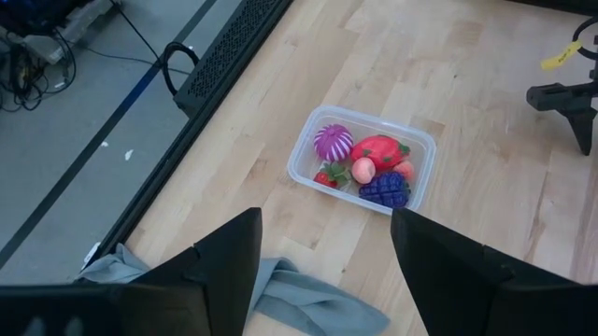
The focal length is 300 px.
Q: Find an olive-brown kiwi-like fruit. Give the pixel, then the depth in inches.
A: Olive-brown kiwi-like fruit not visible
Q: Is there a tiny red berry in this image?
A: Yep
